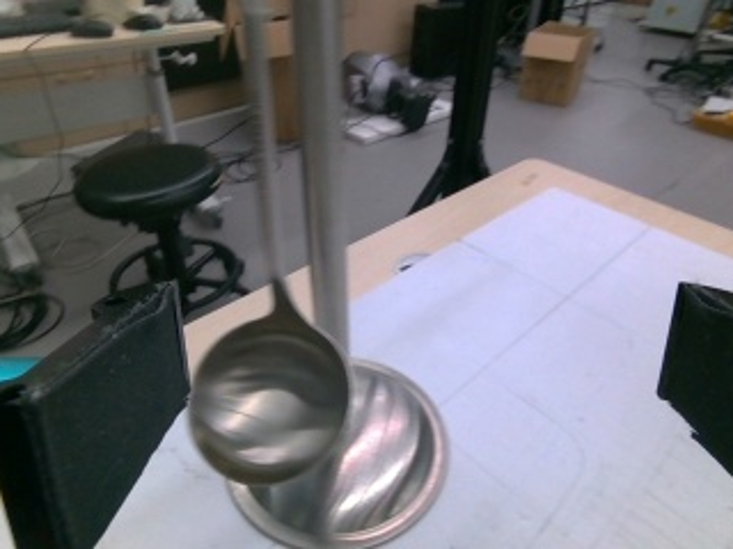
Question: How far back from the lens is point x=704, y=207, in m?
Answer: roughly 1.979 m

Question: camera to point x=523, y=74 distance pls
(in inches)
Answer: roughly 114.9 in

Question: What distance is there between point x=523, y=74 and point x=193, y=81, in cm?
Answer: roughly 185.6 cm

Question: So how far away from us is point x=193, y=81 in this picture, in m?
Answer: roughly 2.495 m

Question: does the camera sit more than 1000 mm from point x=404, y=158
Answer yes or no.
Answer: yes

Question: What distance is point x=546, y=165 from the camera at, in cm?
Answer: roughly 73.7 cm

